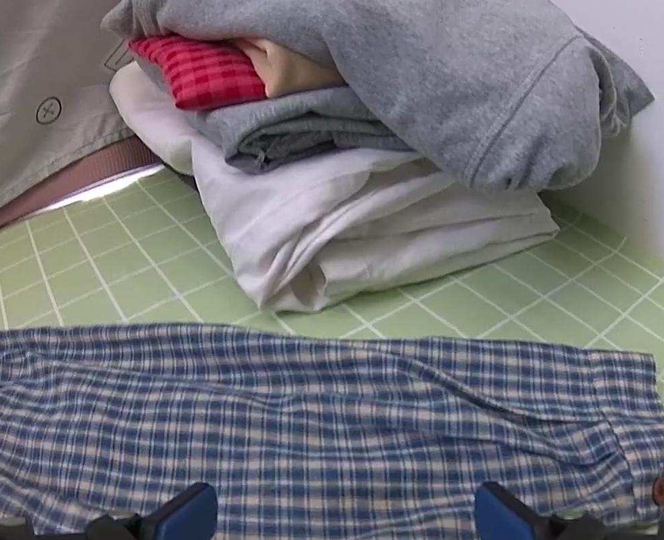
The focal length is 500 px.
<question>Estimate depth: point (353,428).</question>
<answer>around 21.4 cm</answer>
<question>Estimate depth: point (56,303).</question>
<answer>around 30.6 cm</answer>
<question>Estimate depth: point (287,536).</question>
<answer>around 17.0 cm</answer>
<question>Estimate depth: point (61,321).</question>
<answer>around 29.1 cm</answer>
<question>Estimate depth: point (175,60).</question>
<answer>around 29.2 cm</answer>
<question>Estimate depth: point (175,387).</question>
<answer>around 22.8 cm</answer>
